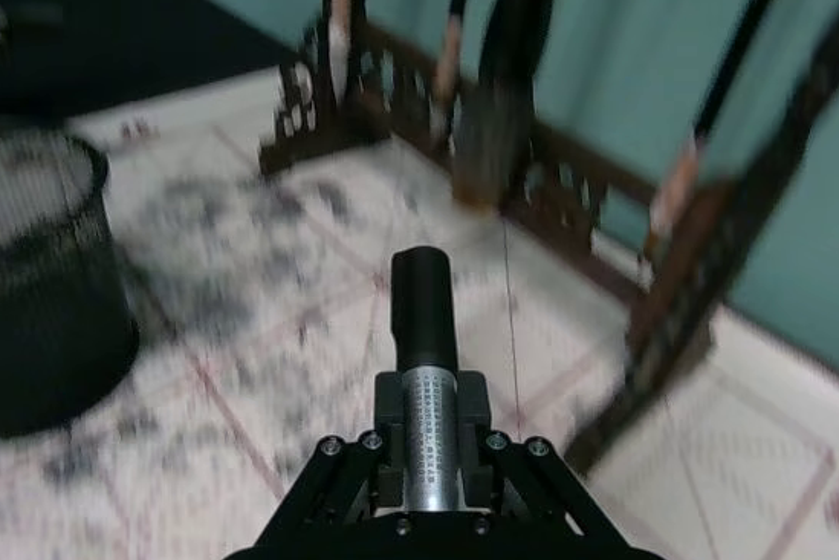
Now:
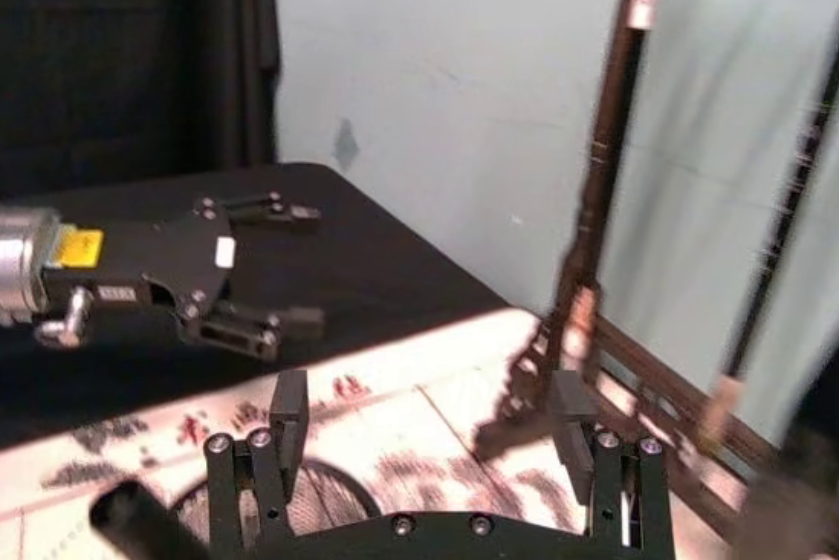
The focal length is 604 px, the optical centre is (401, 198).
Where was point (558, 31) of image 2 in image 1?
out of view
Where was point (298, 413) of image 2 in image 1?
on the gripper
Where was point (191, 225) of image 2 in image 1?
out of view
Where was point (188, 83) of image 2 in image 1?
out of view
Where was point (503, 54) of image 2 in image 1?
out of view
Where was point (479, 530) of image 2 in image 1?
on the gripper
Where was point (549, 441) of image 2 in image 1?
[332, 153]
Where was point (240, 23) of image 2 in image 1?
out of view
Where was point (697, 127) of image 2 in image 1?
out of view
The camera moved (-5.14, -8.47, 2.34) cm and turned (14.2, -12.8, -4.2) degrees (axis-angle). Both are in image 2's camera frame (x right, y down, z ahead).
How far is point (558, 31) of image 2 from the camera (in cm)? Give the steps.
Match in image 1: out of view, so can't triangulate
Depth ≈ 47.2 cm
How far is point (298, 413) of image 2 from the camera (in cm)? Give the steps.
Match in image 1: it moves with the camera, so can't triangulate
Depth ≈ 14.4 cm
